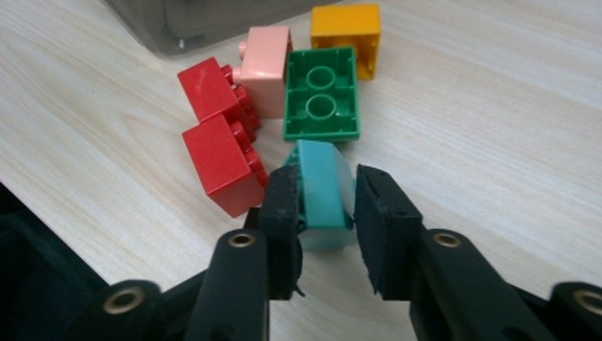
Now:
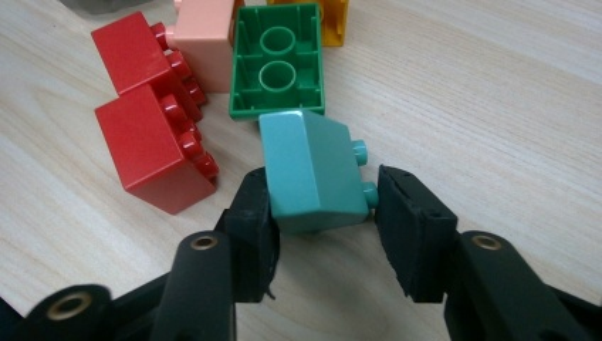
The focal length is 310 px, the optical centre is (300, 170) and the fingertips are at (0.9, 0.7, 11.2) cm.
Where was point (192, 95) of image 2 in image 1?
[250, 121]
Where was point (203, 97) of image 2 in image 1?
[258, 122]
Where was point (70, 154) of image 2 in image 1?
[151, 167]
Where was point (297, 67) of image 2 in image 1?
[336, 98]
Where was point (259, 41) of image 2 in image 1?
[305, 78]
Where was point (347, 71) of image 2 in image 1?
[376, 101]
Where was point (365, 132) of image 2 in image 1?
[392, 152]
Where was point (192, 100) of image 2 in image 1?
[250, 125]
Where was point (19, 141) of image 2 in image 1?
[112, 156]
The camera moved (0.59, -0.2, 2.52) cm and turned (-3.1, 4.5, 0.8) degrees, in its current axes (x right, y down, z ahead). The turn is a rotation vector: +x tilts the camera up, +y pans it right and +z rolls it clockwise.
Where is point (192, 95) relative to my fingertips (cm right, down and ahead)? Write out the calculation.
Match in image 1: (250, 121)
Lens distortion: small
With the camera's turn undone = (250, 121) rotated by (3.1, -4.5, -0.8) degrees = (223, 104)
Parallax in x = 223 - 192 = 31 px
Pixels from centre = 223 - 300 = -77 px
Depth = (focal length × move right - pixels from centre × move ahead) / parallax = (310 × 0.59 - (-77) × 2.52) / 31 = (182.9 - (-194.04)) / 31 = 376.94 / 31 = 12.2 cm
Right of the camera = (x - centre x) × depth / focal length = (192 - 300) × 12.2 / 310 = -4.3 cm
Down from the camera = (y - centre y) × depth / focal length = (95 - 170) × 12.2 / 310 = -3.0 cm
From the fingertips = (right, down, depth) - fingertips = (-4.3, -3.0, 12.2) - (0.9, 0.7, 11.2) = (-5.2, -3.7, 1.0) cm
Between the fingers? no
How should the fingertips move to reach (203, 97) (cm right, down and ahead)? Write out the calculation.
Match in image 1: (258, 122)
Lens distortion: small
With the camera's turn undone = (258, 122) rotated by (3.1, -4.5, -0.8) degrees = (232, 105)
Parallax in x = 232 - 203 = 29 px
Pixels from centre = 232 - 300 = -68 px
Depth = (focal length × move right - pixels from centre × move ahead) / parallax = (310 × 0.59 - (-68) × 2.52) / 29 = (182.9 - (-171.36)) / 29 = 354.26 / 29 = 12.2 cm
Right of the camera = (x - centre x) × depth / focal length = (203 - 300) × 12.2 / 310 = -3.8 cm
Down from the camera = (y - centre y) × depth / focal length = (97 - 170) × 12.2 / 310 = -2.9 cm
From the fingertips = (right, down, depth) - fingertips = (-3.8, -2.9, 12.2) - (0.9, 0.7, 11.2) = (-4.7, -3.6, 1.0) cm
Between the fingers? no
